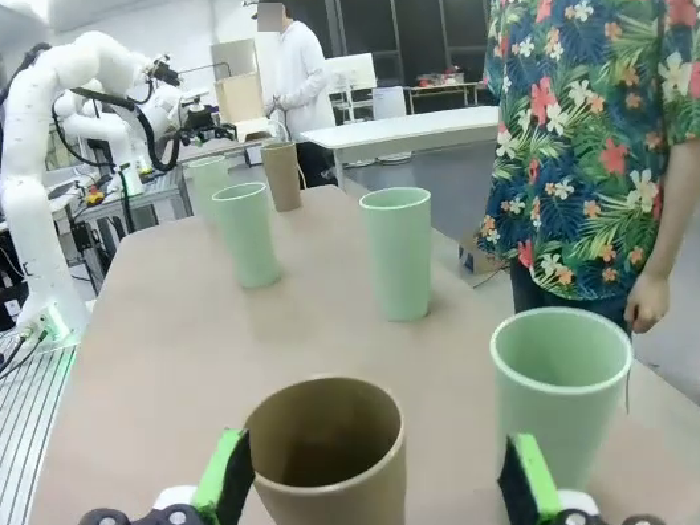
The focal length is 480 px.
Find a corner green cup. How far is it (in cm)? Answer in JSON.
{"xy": [397, 212], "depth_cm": 54.3}
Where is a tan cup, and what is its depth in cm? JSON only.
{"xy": [326, 438], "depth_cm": 28.3}
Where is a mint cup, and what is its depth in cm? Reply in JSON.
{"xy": [562, 359], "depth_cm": 30.4}
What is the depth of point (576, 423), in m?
0.239
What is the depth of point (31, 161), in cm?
86.9
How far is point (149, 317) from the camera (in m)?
0.738
